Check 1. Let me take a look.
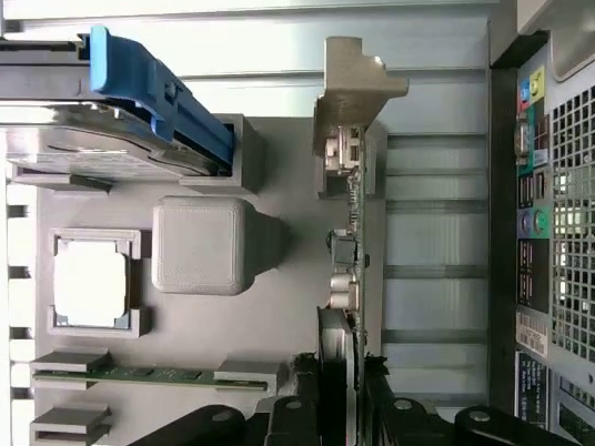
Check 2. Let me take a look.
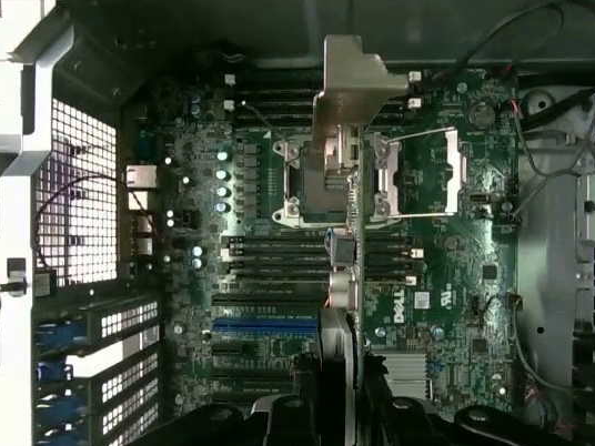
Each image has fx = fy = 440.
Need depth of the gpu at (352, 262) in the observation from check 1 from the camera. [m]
0.149 metres
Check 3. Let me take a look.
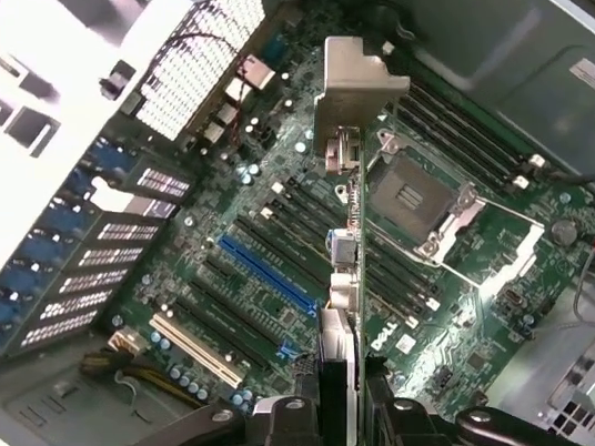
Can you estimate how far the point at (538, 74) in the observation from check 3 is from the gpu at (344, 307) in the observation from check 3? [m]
0.215 metres
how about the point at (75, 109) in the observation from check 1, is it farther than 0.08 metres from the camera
yes
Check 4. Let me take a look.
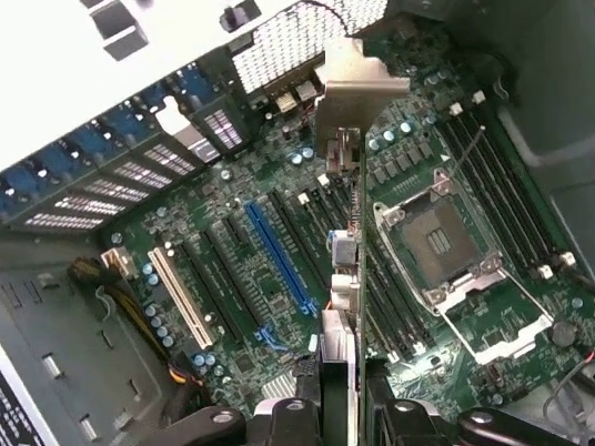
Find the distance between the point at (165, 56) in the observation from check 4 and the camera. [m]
0.204 metres
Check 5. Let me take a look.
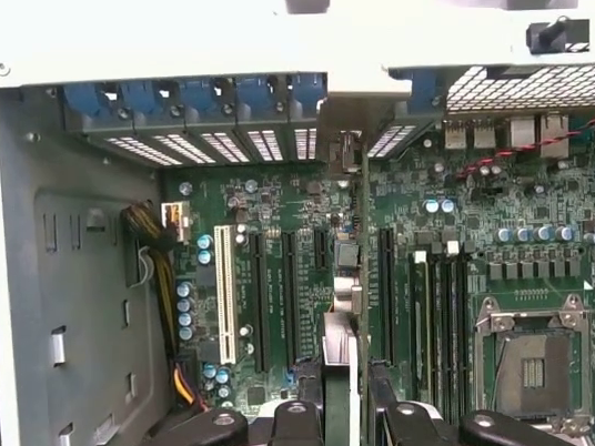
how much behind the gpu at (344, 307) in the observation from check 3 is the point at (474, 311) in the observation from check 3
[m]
0.186 metres
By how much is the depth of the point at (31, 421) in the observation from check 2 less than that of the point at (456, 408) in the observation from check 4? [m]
0.123 metres
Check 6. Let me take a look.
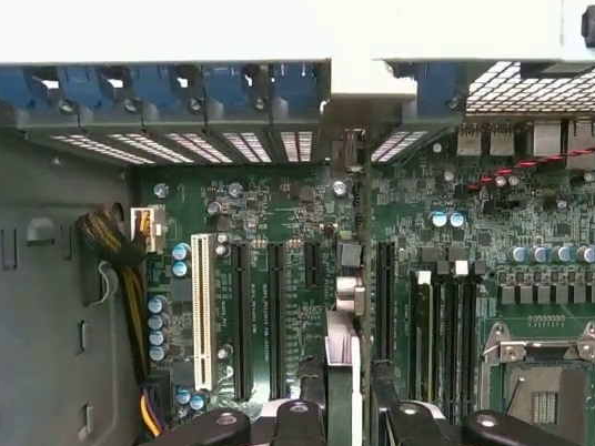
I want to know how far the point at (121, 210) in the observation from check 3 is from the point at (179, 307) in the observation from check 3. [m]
0.106 metres
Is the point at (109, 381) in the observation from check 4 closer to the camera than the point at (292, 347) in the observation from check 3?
yes
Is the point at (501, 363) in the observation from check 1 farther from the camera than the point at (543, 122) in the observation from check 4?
no
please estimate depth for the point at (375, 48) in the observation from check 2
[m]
0.323 metres
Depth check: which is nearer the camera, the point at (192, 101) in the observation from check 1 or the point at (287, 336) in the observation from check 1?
the point at (192, 101) in the observation from check 1
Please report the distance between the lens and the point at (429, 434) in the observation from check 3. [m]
0.088 metres
